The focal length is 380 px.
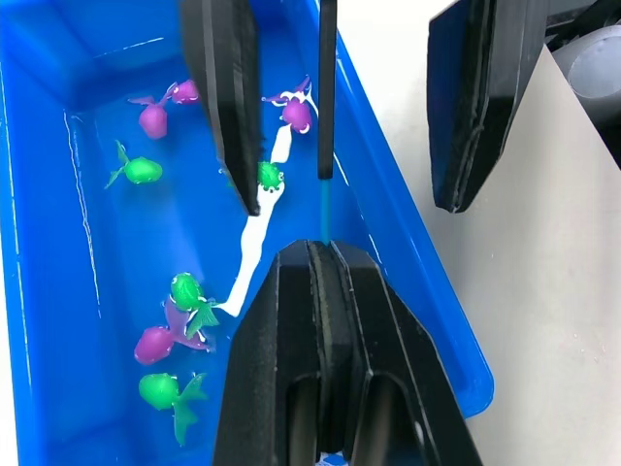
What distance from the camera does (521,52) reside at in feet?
0.261

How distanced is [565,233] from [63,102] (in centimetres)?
33.2

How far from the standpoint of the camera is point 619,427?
0.203m

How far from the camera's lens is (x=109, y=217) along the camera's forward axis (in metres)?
0.230

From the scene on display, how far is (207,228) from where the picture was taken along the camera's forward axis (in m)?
0.225

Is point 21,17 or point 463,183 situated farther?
point 21,17

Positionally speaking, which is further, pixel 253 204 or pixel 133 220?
pixel 133 220

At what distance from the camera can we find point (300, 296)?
66mm

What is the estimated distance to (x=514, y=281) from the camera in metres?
0.235

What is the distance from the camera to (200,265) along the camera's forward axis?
0.218 m

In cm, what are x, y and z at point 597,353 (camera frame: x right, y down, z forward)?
(16.5, 7.0, 21.6)

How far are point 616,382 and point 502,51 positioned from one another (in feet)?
0.729

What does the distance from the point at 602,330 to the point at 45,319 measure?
29.5cm

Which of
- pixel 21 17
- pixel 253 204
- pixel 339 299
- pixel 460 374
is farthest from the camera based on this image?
pixel 21 17

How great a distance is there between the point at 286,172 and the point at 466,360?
0.140 m

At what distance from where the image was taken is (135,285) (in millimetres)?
218

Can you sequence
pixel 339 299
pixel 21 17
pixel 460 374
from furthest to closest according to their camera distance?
1. pixel 21 17
2. pixel 460 374
3. pixel 339 299

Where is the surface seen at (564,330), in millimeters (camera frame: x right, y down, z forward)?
(150, 59, 222)

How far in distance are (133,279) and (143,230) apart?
3.0 centimetres

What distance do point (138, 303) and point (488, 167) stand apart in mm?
195

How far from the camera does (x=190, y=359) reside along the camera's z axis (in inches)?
7.93

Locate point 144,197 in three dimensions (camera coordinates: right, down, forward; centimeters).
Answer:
(-10.3, -2.1, 23.4)
